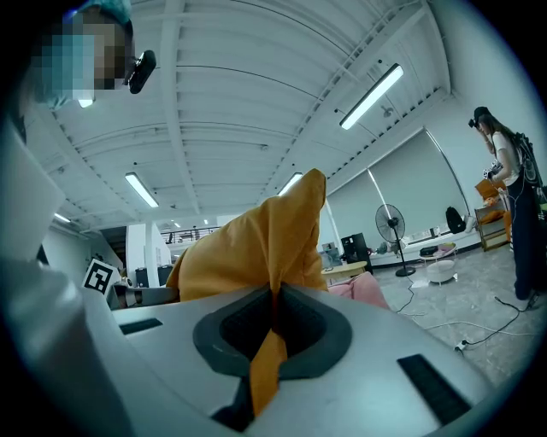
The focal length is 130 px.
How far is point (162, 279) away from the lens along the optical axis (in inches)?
108.21

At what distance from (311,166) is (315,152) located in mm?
525

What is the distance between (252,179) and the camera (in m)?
3.043

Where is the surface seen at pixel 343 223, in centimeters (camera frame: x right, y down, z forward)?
(215.5, 12.9, 378.1)

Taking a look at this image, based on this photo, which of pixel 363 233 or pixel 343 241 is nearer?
pixel 343 241

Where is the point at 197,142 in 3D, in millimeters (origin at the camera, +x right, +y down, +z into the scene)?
(-1204, -1193, 1657)

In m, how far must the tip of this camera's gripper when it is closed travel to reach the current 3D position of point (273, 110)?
2.101

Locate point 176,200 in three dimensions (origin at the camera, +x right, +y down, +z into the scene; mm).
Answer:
(-2591, -501, 2880)

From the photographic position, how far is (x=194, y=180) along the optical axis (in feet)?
8.047

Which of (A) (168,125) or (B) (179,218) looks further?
(B) (179,218)

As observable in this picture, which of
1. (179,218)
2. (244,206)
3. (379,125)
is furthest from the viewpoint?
(244,206)

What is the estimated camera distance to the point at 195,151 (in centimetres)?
179.4

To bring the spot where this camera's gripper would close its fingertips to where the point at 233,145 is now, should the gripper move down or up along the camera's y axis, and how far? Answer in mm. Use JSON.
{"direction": "up", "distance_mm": 1296}

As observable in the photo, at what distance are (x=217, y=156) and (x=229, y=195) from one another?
57.92 inches

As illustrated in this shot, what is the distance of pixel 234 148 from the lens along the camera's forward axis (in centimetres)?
200.9

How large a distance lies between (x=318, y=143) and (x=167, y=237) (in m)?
7.469

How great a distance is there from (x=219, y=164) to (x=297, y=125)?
157.1 centimetres

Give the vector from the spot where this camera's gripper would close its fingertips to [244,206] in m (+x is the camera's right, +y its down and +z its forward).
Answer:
(-1.033, -0.463, 4.125)

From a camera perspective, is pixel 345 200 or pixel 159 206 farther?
pixel 345 200

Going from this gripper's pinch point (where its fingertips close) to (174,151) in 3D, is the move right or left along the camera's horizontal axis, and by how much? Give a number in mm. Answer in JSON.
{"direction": "left", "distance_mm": 1467}

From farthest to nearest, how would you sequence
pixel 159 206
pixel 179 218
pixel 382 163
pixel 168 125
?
pixel 179 218
pixel 159 206
pixel 382 163
pixel 168 125

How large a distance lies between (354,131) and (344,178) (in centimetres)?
155.6

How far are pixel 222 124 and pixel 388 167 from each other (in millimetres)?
3626

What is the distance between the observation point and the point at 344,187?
143.52 inches

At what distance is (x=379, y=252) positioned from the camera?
8.589ft

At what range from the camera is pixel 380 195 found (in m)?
2.687

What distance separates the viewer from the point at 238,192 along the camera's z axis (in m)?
3.441
